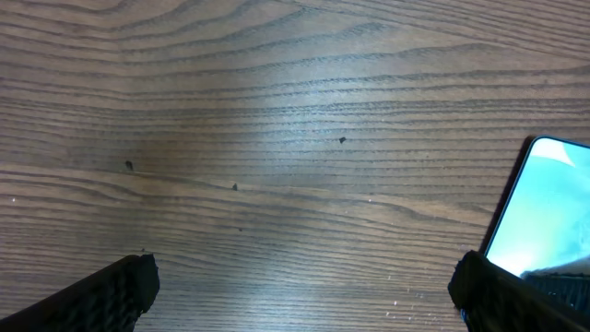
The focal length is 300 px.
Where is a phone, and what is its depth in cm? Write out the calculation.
Position in the image: (537, 239)
Edges: (535, 137), (535, 271)
Size in the image = 271 − 137 = 134 px
Physical size ≈ 11.0 cm
Depth = focal length × physical size ÷ size in the image = 300 × 11.0 ÷ 134 = 24.6 cm
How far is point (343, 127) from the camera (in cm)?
20.8
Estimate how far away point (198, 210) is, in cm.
20.2
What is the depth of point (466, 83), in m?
0.217
